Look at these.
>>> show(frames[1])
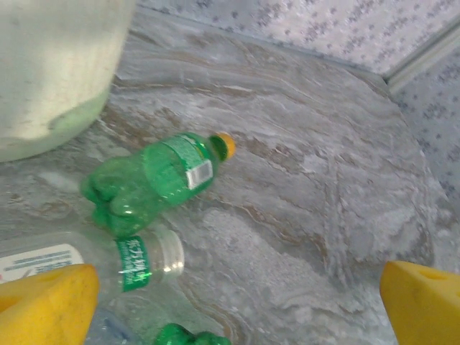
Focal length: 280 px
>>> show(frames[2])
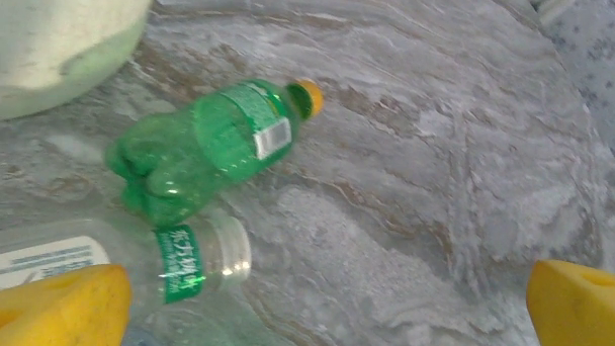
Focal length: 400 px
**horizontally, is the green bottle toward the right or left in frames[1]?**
Left

